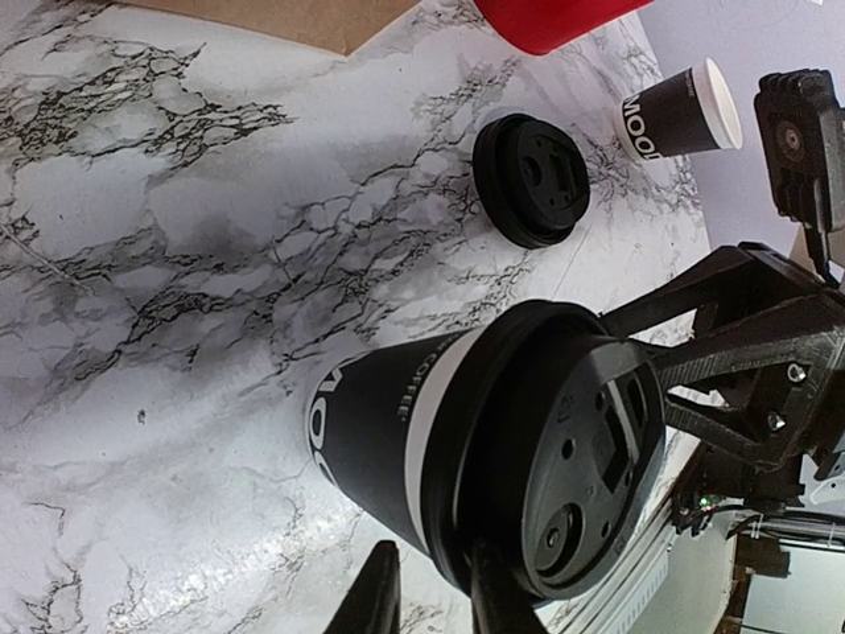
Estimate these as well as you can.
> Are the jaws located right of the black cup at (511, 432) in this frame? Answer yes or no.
no
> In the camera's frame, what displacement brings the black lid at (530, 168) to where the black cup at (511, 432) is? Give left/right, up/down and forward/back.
left 4.3 cm, then down 11.6 cm, then back 16.0 cm
